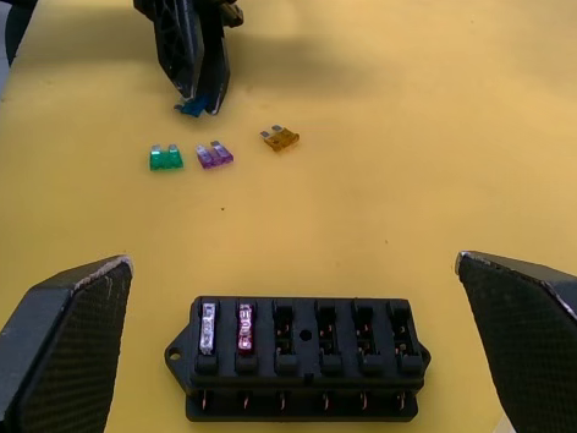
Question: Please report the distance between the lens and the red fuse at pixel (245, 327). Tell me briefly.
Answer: Estimated at 7.8 in.

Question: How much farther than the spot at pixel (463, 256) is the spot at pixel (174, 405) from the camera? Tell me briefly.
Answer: It's 4.0 in deeper.

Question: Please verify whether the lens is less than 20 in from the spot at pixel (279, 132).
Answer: yes

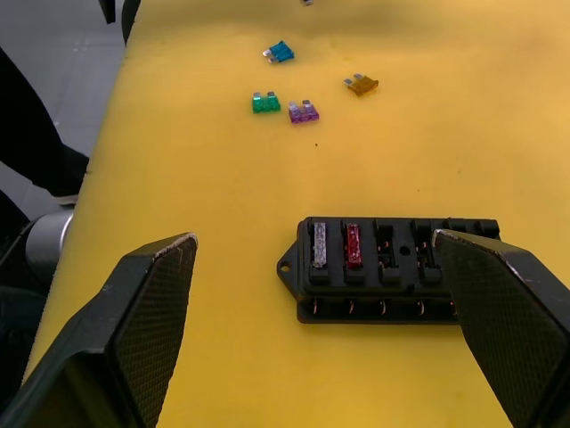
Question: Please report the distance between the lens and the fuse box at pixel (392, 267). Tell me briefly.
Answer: Estimated at 6.5 in.

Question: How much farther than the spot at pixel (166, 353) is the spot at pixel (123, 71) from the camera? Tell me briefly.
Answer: It's 8.6 in deeper.

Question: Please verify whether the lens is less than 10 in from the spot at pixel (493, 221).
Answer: yes

